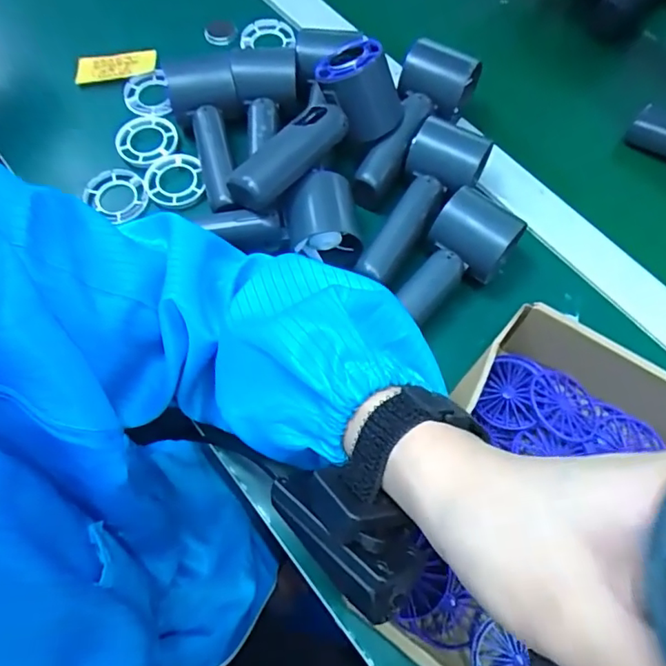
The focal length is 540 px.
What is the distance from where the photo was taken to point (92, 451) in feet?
0.781

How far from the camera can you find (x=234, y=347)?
26.1cm

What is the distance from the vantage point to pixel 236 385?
26.8cm

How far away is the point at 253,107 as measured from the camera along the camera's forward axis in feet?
1.404

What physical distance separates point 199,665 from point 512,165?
465mm

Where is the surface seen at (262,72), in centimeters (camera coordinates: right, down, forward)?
(-5.7, -21.0, 43.7)

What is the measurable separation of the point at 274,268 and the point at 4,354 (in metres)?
0.136

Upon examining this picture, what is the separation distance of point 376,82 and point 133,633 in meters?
0.373

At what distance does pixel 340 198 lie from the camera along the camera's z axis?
0.413 meters

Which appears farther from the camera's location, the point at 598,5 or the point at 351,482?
the point at 598,5

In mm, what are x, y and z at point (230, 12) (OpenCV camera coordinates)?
(-98, -308, 520)

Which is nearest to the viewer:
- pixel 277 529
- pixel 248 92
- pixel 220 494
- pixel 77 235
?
pixel 77 235

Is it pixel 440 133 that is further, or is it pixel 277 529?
pixel 440 133

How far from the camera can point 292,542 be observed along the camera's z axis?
349mm

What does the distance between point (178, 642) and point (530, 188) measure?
45.4cm

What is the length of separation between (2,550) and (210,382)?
12.8 cm

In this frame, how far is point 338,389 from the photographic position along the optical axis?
0.752ft

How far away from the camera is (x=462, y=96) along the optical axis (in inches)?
18.33

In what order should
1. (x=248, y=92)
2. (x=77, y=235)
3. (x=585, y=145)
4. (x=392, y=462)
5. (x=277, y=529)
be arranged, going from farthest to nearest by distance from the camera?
(x=585, y=145), (x=248, y=92), (x=277, y=529), (x=77, y=235), (x=392, y=462)

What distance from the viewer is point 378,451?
8.38 inches

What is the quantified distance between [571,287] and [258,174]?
250 mm

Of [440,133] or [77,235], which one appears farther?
[440,133]

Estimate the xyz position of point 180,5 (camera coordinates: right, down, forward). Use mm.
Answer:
(-149, -320, 531)
